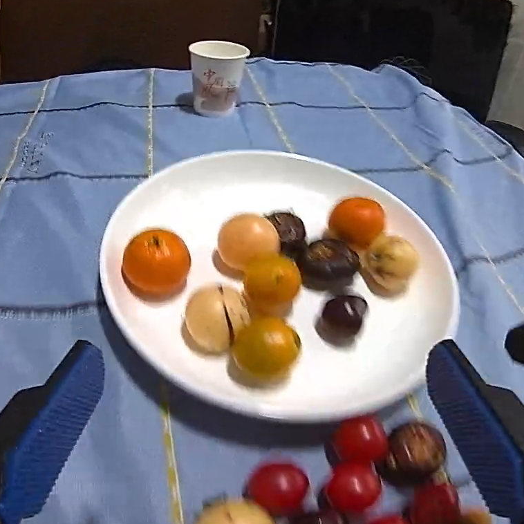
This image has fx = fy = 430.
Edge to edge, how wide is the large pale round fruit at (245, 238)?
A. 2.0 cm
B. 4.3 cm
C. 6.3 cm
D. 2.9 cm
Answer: B. 4.3 cm
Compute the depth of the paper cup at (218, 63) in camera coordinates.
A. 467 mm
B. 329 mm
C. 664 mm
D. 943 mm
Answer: A. 467 mm
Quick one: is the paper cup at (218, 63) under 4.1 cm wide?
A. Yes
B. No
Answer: B. No
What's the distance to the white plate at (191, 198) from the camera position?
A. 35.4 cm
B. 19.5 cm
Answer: A. 35.4 cm
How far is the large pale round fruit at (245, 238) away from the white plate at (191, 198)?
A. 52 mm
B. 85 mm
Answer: B. 85 mm
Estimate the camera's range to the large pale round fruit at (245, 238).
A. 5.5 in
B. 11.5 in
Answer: B. 11.5 in
